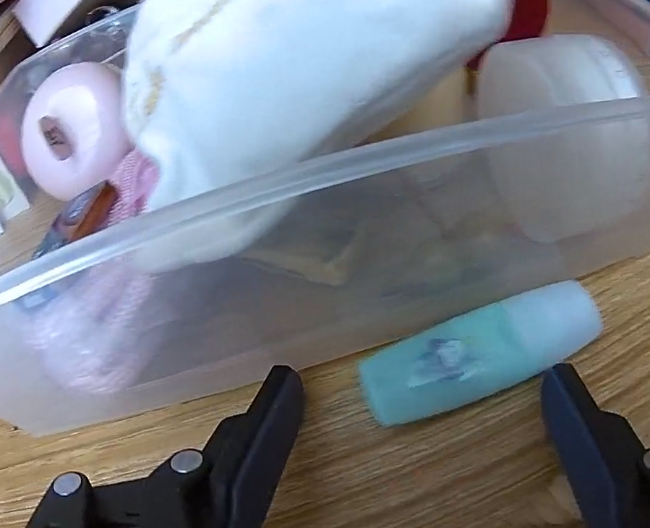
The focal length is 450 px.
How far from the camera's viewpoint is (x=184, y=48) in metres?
0.10

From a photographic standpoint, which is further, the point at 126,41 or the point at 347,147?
the point at 126,41

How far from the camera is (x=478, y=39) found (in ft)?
0.24

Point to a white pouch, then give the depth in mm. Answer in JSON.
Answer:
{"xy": [295, 66], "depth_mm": 87}

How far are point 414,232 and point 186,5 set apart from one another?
0.262 feet

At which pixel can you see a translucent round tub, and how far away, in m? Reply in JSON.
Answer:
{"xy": [570, 131], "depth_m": 0.072}

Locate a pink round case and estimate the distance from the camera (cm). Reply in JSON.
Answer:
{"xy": [71, 131], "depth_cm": 15.6}

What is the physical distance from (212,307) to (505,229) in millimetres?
70

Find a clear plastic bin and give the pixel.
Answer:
[353, 196]

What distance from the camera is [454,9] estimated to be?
0.232ft

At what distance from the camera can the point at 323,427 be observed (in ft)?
0.40

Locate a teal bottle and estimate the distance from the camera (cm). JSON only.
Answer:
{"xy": [476, 356], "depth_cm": 11.1}

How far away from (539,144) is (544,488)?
89 millimetres

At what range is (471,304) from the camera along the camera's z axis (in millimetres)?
130

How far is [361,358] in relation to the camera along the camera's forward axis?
134mm

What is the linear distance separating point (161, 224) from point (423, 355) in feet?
0.25

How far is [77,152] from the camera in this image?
0.16 metres

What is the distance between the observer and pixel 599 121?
7.1 cm

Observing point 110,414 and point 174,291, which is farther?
point 110,414

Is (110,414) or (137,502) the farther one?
(110,414)

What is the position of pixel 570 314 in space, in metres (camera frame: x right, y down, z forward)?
(0.070, 0.015, 0.113)

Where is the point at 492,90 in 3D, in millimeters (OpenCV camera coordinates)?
(50, -55, 124)
